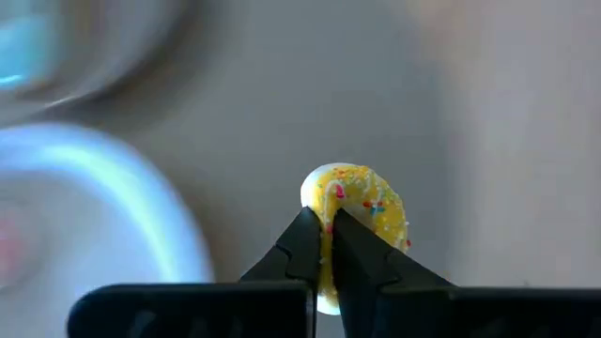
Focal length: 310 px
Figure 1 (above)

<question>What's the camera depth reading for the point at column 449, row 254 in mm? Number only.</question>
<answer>165</answer>
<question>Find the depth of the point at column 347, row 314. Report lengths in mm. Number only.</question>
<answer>81</answer>
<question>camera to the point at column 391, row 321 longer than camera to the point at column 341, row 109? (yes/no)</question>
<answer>No</answer>
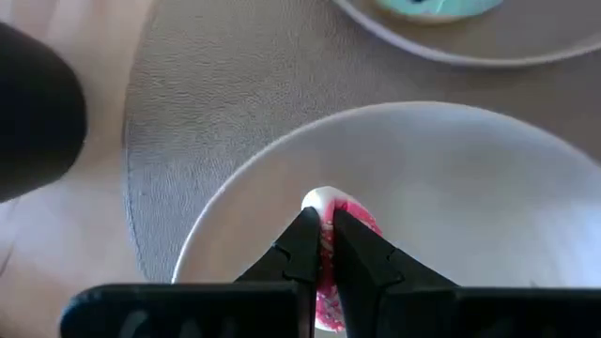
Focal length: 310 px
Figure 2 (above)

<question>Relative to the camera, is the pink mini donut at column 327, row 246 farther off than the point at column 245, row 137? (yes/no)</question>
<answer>No</answer>
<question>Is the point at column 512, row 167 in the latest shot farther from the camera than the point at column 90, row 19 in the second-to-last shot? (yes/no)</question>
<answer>No</answer>
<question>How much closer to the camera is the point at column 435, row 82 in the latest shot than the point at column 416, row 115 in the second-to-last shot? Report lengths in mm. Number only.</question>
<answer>35</answer>
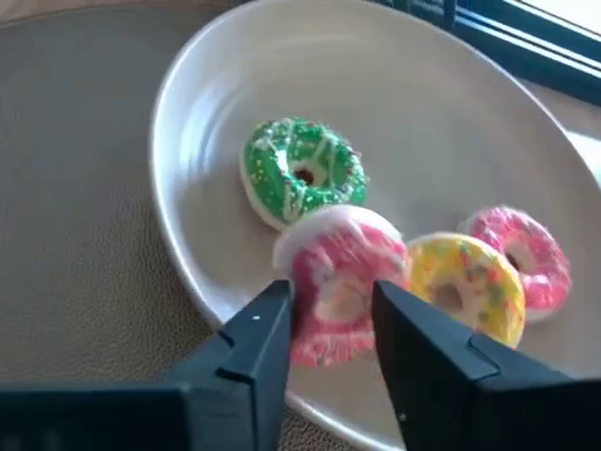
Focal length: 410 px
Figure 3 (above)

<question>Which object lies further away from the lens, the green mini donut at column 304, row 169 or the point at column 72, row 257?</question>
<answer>green mini donut at column 304, row 169</answer>
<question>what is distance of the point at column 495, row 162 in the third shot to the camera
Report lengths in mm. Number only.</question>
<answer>208</answer>
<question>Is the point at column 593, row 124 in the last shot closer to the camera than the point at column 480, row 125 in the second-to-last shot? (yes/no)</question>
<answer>No</answer>
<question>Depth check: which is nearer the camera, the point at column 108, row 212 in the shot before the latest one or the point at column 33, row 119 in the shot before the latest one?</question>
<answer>point at column 33, row 119 in the shot before the latest one</answer>
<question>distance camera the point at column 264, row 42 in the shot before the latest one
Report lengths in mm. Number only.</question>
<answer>145</answer>
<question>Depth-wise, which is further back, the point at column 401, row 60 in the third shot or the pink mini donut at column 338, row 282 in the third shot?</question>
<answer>point at column 401, row 60 in the third shot</answer>
